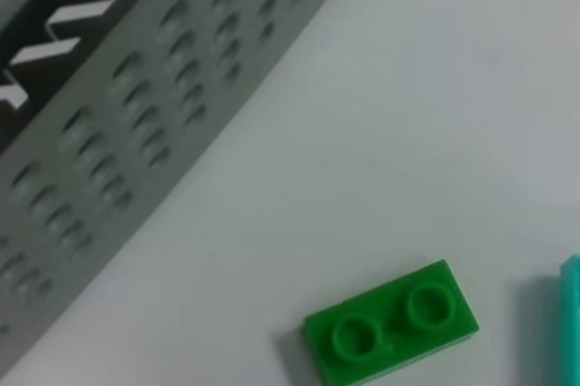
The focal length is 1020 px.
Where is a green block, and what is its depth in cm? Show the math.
Location: (405, 321)
Edge pixels: (316, 358), (462, 295)
Size in pixels = √((462 - 316)² + (358 - 295)²) = 159 px
Actual size ≈ 3.1 cm
Depth = focal length × actual size / size in pixels = 1020 × 3.1 / 159 = 19.9 cm
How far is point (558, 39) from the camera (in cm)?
22.5
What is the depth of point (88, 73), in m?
0.133
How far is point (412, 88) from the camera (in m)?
0.223
